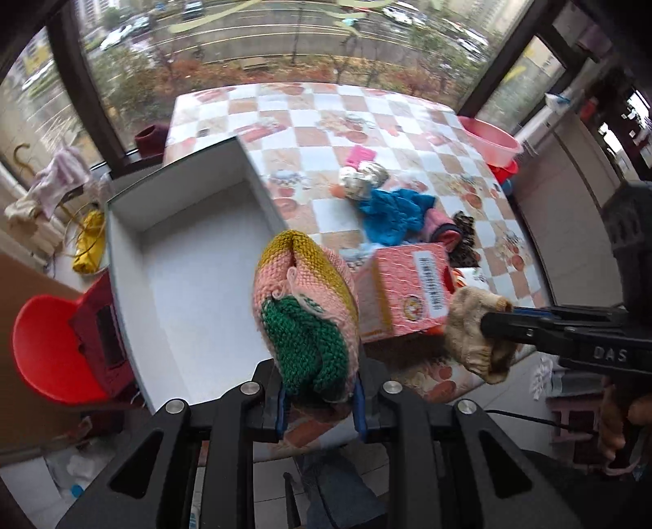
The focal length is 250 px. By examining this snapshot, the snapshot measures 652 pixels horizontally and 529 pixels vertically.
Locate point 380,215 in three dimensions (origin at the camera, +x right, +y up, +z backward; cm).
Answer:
(9.3, 9.6, -36.8)

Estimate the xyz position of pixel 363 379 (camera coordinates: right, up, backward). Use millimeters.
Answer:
(16, -37, -84)

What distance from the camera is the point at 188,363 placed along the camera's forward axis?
0.282 m

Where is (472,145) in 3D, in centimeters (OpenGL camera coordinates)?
(44.5, 38.7, -55.5)

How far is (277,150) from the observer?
1.365 ft

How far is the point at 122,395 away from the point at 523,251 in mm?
1051

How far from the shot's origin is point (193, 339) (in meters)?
0.294

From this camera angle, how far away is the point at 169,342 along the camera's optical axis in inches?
11.26

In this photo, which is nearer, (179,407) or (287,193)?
(179,407)

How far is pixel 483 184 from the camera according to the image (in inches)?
19.83

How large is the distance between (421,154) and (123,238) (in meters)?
0.590

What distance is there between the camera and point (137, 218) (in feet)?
0.961

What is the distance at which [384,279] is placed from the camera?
0.205m

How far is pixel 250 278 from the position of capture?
334 millimetres

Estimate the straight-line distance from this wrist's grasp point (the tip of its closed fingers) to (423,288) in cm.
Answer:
12.1

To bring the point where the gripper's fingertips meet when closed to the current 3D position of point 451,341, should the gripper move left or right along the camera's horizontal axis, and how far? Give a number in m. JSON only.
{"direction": "right", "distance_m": 0.098}

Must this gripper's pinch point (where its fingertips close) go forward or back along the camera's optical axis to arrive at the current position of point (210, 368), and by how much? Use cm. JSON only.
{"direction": "forward", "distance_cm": 15.6}

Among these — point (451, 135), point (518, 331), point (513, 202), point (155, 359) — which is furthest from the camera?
point (513, 202)

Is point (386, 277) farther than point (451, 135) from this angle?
No

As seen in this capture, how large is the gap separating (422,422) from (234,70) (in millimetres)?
1714

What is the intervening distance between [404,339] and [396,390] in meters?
0.289

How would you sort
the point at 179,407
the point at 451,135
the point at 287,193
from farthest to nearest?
1. the point at 451,135
2. the point at 287,193
3. the point at 179,407

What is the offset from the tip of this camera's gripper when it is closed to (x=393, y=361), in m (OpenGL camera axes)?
(0.104, -0.084, -0.201)

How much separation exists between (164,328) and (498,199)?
74.9cm

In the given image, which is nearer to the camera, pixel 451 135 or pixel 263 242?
pixel 263 242

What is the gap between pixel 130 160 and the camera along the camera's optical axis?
0.761 m

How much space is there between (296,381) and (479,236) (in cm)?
51.3
